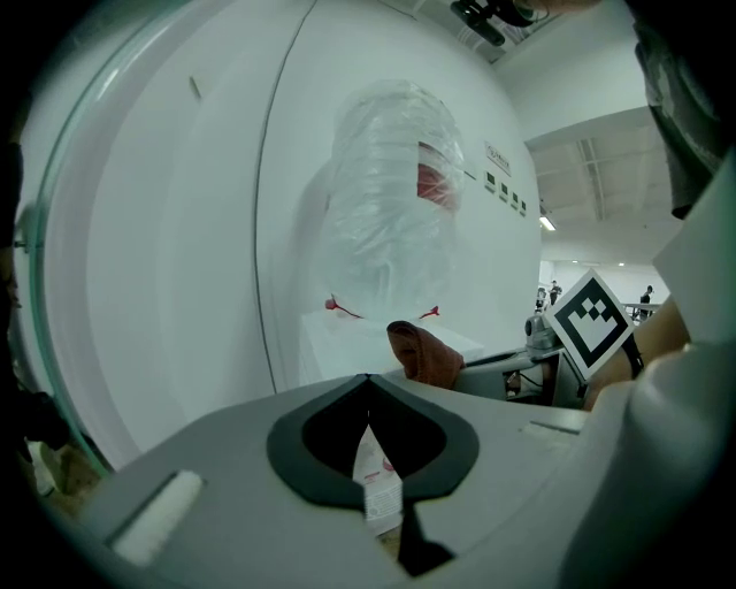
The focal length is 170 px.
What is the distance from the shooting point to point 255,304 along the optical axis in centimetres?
37.4

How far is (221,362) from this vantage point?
0.35m

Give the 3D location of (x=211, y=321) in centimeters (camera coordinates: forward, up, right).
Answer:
(33.7, -7.2, -37.6)

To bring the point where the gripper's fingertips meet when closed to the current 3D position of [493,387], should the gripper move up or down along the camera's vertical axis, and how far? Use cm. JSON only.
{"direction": "down", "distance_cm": 3.3}

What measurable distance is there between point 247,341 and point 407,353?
1.307 ft

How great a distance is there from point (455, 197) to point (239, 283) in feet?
1.56

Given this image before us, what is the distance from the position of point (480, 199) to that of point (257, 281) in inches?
33.72

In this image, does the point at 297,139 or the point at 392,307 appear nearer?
the point at 392,307

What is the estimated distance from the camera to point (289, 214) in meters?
0.37

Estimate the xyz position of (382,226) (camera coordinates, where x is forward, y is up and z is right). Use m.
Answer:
(0.215, 0.085, 0.022)

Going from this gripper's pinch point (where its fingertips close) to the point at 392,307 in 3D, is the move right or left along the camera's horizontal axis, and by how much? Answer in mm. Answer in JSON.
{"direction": "right", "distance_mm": 33}

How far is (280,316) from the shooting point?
0.40 meters

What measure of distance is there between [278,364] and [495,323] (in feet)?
3.11

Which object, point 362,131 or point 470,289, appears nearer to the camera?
point 362,131

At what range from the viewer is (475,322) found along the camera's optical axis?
68.2 centimetres

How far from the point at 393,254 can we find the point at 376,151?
157 millimetres

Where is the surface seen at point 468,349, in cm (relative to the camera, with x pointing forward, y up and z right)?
(24.7, -9.2, 16.5)

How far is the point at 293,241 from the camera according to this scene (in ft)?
1.27

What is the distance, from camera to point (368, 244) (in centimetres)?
22.1

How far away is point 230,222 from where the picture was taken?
0.33m

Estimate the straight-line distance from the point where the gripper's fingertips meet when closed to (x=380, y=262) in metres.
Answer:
0.15

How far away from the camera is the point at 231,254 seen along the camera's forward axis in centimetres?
33.9

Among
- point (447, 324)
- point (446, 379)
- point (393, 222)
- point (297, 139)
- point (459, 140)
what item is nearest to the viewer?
point (446, 379)

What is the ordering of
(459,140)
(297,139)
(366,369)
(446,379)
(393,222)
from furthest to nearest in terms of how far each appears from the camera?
(297,139)
(459,140)
(393,222)
(366,369)
(446,379)

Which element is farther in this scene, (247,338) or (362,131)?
(247,338)

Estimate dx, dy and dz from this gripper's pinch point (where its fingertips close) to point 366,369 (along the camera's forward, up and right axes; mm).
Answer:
(64, -29, -7)

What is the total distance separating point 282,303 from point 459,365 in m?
0.39
